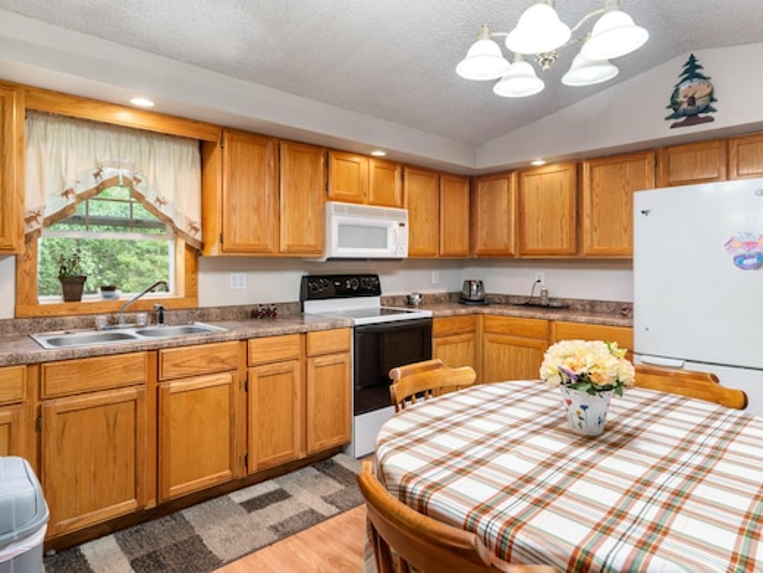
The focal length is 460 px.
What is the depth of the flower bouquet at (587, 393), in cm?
134.0
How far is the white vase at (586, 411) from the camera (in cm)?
135.0
